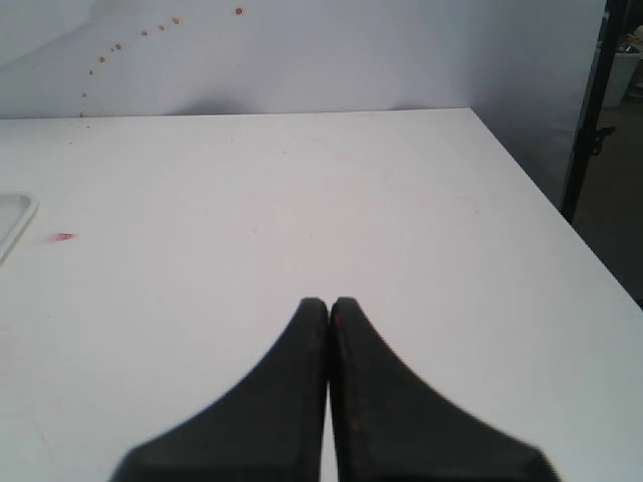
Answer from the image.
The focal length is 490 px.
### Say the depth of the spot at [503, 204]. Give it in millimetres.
The spot at [503, 204] sits about 533 mm away.

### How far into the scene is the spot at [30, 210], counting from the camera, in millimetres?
The camera is 511 mm from the spot at [30, 210].

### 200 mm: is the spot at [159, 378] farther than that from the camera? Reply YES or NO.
YES

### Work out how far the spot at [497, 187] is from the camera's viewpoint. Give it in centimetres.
Roughly 56.5 cm.

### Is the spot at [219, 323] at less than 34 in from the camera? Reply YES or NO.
YES

